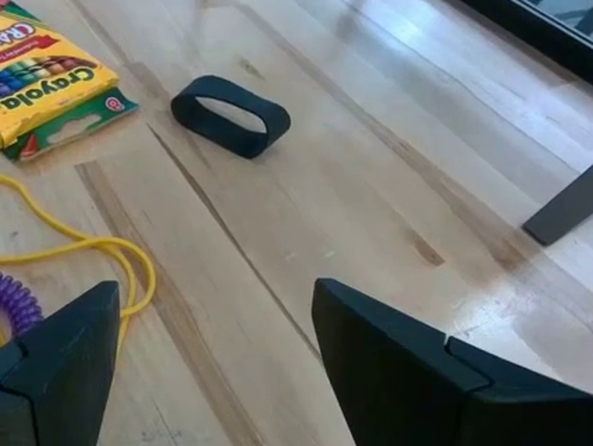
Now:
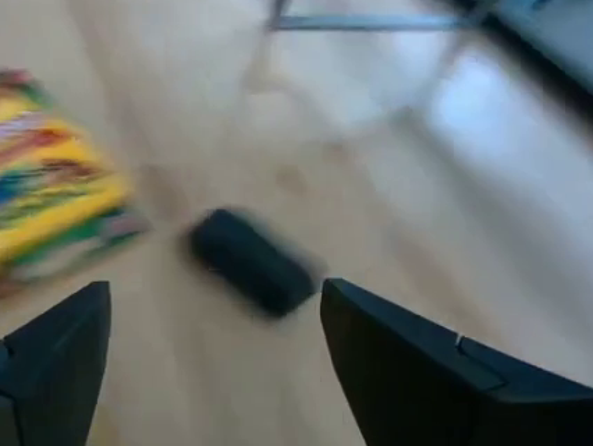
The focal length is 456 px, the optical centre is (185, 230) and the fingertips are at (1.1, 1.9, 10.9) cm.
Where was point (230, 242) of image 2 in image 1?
[213, 97]
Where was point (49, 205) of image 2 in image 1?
[50, 90]
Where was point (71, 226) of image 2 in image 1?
[72, 105]
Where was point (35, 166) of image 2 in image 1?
[31, 63]
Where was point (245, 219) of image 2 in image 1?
[225, 78]
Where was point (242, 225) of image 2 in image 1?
[224, 81]
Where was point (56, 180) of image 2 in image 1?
[51, 72]
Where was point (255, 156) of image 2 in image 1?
[216, 52]
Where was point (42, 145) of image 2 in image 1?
[32, 48]
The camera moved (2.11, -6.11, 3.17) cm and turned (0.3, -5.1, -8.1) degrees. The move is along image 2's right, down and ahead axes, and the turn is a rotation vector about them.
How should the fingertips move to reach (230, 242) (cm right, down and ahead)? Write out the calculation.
Match in image 1: (213, 97)
Lens distortion: small
With the camera's turn undone = (213, 97) rotated by (-0.3, 5.1, 8.1) degrees = (272, 106)
Disparity in y = 106 − 242 = -136 px
Pixels from centre = 106 − 230 = -124 px
Depth = (focal length × move down − pixels from centre × move ahead) / disparity = (456 × (-6.11) − (-124) × 3.17) / (-136) = (-2786.16 − (-393.08)) / (-136) = -2393.08 / (-136) = 17.6 cm
Right of the camera = (x − centre x) × depth / focal length = (230 − 185) × 17.6 / 456 = 1.7 cm
Down from the camera = (y − centre y) × depth / focal length = (242 − 230) × 17.6 / 456 = 0.5 cm
From the fingertips = (right, down, depth) − fingertips = (1.7, 0.5, 17.6) − (1.1, 1.9, 10.9) = (0.6, -1.4, 6.7) cm
Between the fingers? no
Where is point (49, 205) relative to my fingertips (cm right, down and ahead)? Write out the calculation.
Match in image 1: (50, 90)
Lens distortion: small
With the camera's turn undone = (50, 90) rotated by (-0.3, 5.1, 8.1) degrees = (113, 81)
Disparity in y = 81 − 205 = -124 px
Pixels from centre = 81 − 230 = -149 px
Depth = (focal length × move down − pixels from centre × move ahead) / disparity = (456 × (-6.11) − (-149) × 3.17) / (-124) = (-2786.16 − (-472.33)) / (-124) = -2313.83 / (-124) = 18.7 cm
Right of the camera = (x − centre x) × depth / focal length = (49 − 185) × 18.7 / 456 = -5.6 cm
Down from the camera = (y − centre y) × depth / focal length = (205 − 230) × 18.7 / 456 = -1.0 cm
From the fingertips = (right, down, depth) − fingertips = (-5.6, -1.0, 18.7) − (1.1, 1.9, 10.9) = (-6.7, -2.9, 7.8) cm
Between the fingers? no
